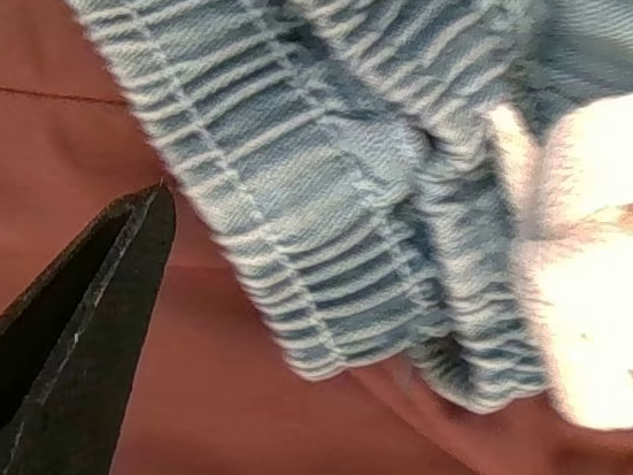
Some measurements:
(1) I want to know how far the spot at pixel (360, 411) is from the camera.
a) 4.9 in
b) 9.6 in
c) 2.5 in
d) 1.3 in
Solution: b) 9.6 in
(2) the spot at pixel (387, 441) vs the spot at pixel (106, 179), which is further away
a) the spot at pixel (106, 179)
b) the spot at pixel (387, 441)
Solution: b) the spot at pixel (387, 441)
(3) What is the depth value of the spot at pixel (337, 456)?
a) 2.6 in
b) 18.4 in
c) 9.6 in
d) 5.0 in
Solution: c) 9.6 in
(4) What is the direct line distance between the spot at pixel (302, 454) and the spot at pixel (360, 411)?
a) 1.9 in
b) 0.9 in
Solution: b) 0.9 in
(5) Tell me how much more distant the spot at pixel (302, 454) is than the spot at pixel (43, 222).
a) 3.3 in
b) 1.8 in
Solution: b) 1.8 in
